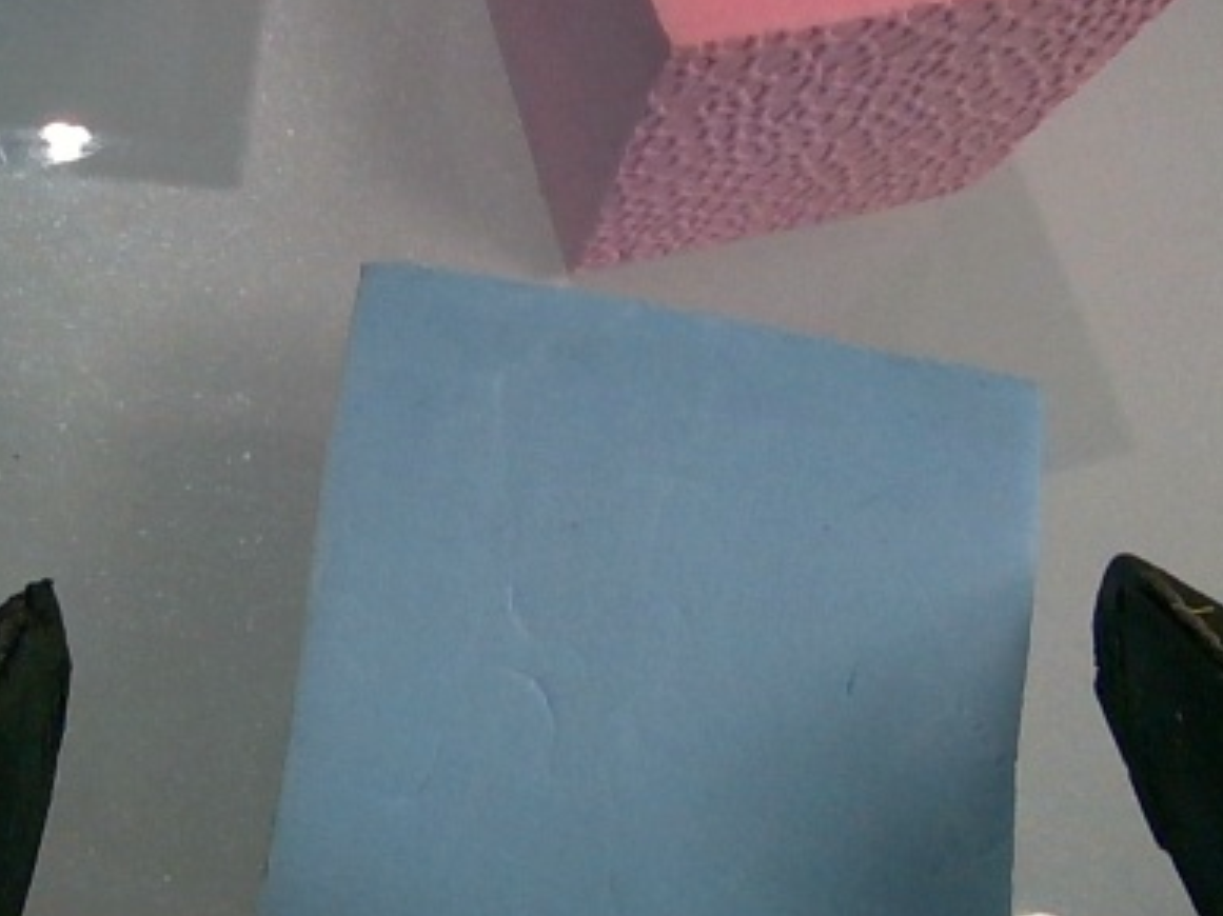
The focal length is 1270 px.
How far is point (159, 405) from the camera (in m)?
0.166
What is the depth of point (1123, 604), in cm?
9.6
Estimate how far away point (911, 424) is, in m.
0.103
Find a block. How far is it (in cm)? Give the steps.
Position in the image: (639, 671)
Opposite edges: (303, 654), (1019, 699)
Size in the image = sqrt((1019 - 303)**2 + (699 - 654)**2) = 717 px
Real size ~ 5.5 cm
Distance = focal length * real size / size in the image = 1270 * 5.5 / 717 = 9.7 cm
